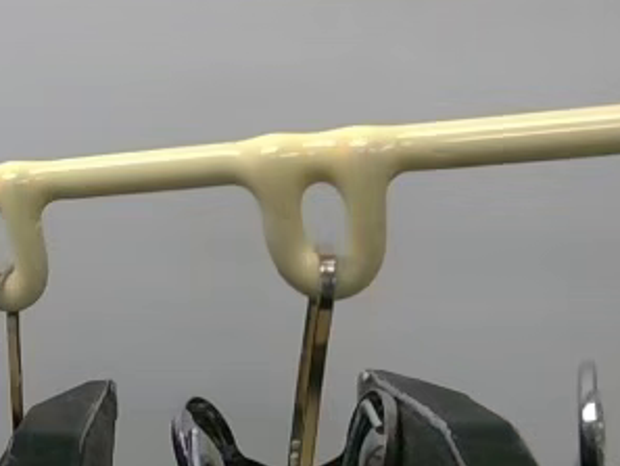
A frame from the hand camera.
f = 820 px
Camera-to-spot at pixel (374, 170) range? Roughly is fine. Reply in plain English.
Depth: 11 centimeters.
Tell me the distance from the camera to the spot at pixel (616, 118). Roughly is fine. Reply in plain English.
It's about 11 centimeters away.
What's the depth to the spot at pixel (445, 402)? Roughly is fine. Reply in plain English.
9 centimeters from the camera.
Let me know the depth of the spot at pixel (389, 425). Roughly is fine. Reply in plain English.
10 centimeters from the camera.
